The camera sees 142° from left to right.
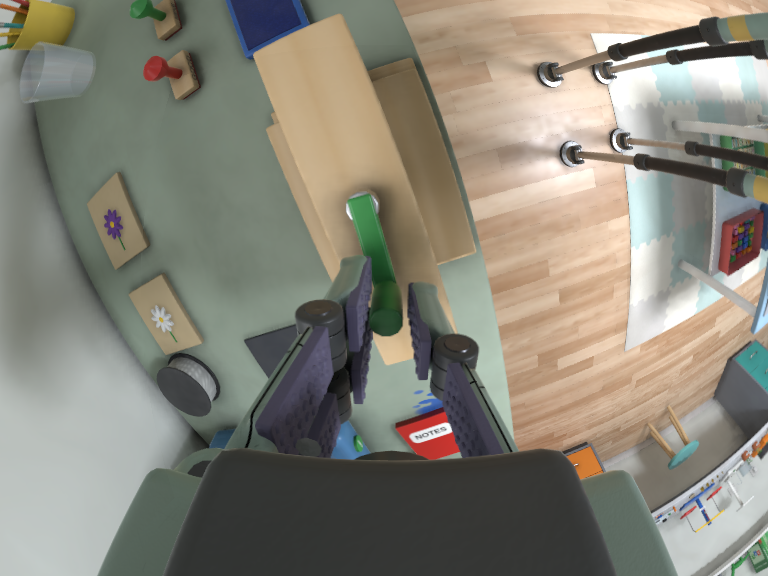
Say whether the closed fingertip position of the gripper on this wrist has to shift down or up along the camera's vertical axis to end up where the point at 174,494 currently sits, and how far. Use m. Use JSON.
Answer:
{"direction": "down", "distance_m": 0.018}

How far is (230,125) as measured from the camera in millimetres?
262

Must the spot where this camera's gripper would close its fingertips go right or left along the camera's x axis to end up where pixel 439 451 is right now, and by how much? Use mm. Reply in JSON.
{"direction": "right", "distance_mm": 86}

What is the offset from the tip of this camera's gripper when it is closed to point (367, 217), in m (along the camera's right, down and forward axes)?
(-0.010, -0.046, 0.009)

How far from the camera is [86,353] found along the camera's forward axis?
31.3 centimetres

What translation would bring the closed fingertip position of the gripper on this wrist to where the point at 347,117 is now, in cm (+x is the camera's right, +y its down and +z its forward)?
(-2.0, -9.5, 0.0)

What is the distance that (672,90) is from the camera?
715 millimetres

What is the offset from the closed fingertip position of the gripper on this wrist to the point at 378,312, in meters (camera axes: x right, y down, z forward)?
(-0.005, -0.003, -0.003)

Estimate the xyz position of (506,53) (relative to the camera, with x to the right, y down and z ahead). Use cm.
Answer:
(41.1, -78.6, 77.4)

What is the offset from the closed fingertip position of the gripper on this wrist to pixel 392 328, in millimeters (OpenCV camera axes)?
(1, 5, 0)

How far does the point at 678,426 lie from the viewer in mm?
1334

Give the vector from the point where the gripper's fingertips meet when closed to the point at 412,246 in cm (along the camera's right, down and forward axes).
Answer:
(1.2, -3.4, 2.8)

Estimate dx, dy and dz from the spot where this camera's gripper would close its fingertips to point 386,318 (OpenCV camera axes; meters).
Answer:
(-0.001, 0.000, -0.002)

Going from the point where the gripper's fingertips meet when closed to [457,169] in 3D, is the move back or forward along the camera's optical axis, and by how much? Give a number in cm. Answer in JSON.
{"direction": "forward", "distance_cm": 14.9}

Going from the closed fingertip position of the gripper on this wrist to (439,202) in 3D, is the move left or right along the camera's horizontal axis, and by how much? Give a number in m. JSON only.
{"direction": "right", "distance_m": 0.039}

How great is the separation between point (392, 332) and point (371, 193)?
6.4cm

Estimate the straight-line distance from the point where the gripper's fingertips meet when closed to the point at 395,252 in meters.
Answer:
0.04

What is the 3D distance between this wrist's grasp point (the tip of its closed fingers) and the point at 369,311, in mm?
17
